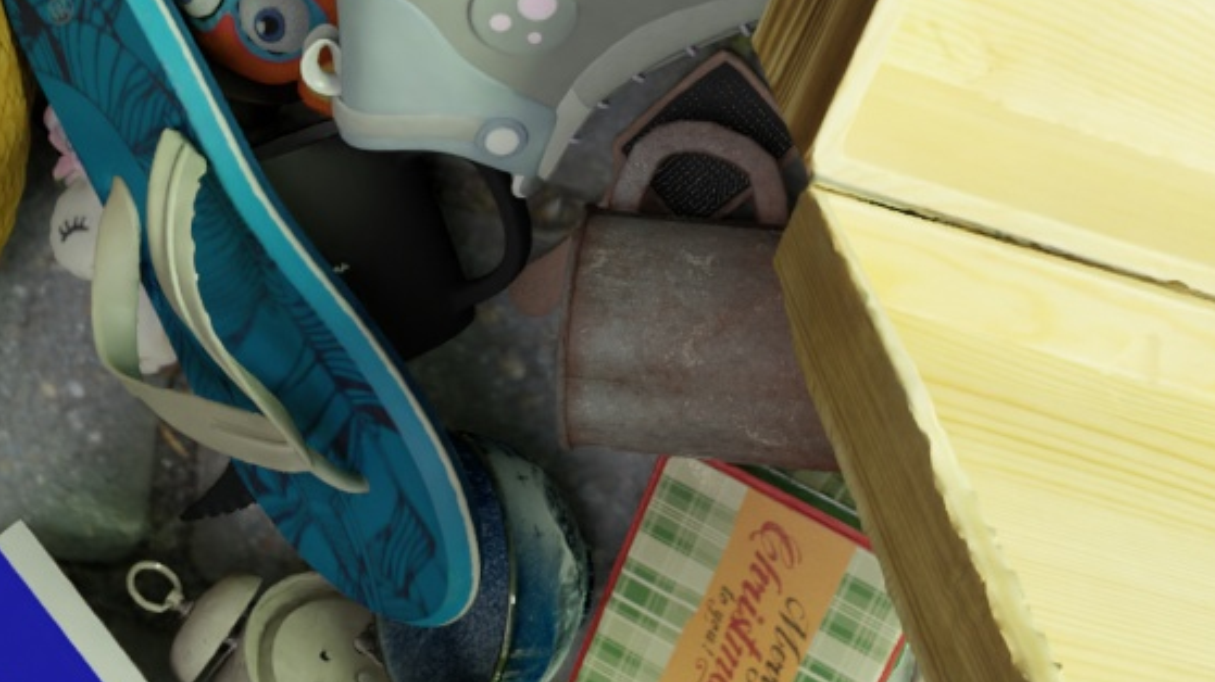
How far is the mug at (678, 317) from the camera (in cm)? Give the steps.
Edges: (695, 121), (695, 457)
Actual span ≈ 12.1 cm
Apparent span = 457 − 121 = 336 px
Focal length ≈ 1990 px
Distance = focal length × actual span ÷ apparent span = 1990 × 12.1 ÷ 336 = 71.7 cm
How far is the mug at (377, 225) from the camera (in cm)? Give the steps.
Edges: (293, 131), (455, 337)
Actual span ≈ 9.8 cm
Apparent span = √((455 − 293)² + (337 − 131)²) = 262 px
Distance = focal length × actual span ÷ apparent span = 1990 × 9.8 ÷ 262 = 74.4 cm
